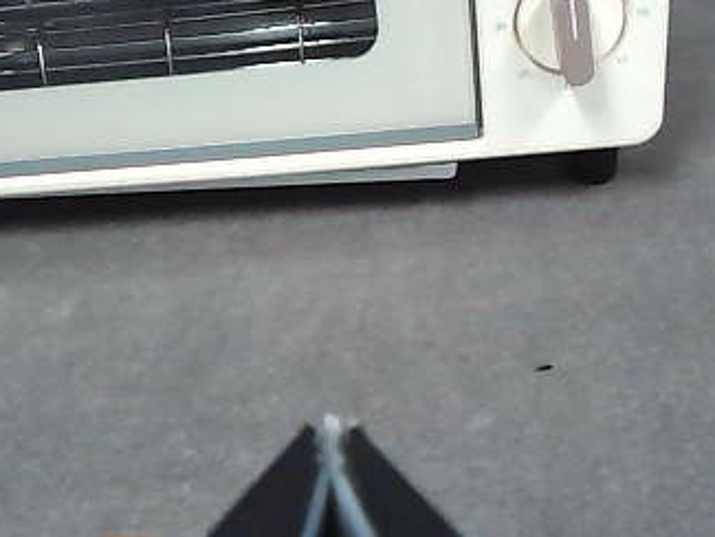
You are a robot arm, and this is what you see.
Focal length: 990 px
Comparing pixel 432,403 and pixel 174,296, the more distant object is pixel 174,296.
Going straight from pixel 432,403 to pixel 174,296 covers 11.3 centimeters.
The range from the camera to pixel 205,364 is 33.0 centimeters.
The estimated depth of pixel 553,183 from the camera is 39.9 centimeters.
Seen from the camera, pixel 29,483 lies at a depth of 29.4 centimeters.
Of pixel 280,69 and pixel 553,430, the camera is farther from pixel 280,69.
